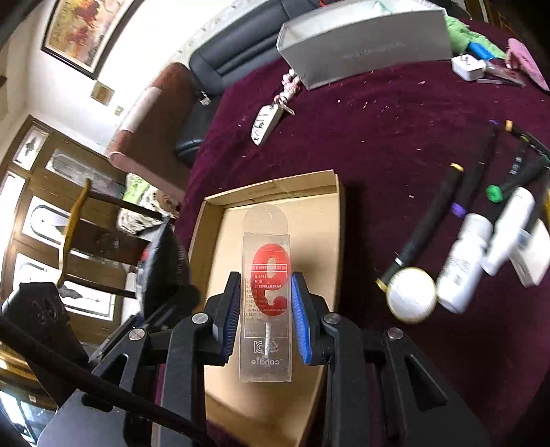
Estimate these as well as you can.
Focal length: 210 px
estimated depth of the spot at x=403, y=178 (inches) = 7.1
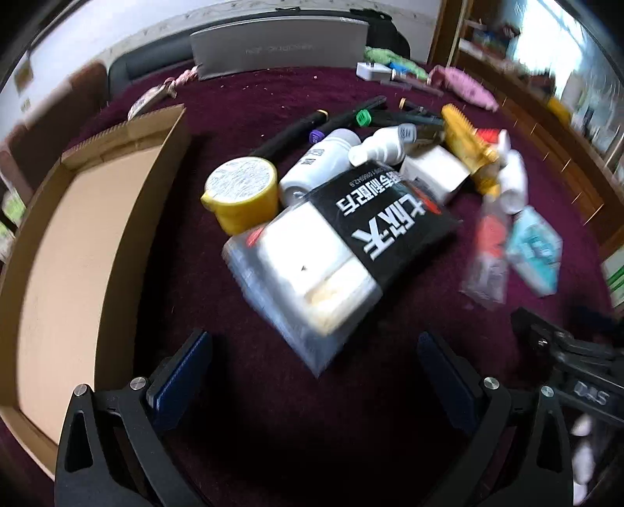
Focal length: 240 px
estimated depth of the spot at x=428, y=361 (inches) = 3.7
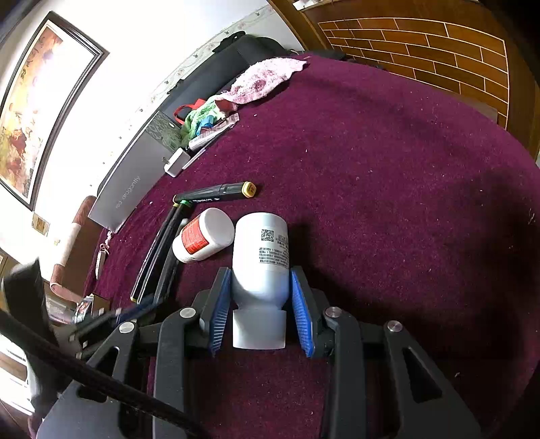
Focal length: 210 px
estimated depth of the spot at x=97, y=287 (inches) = 15.8
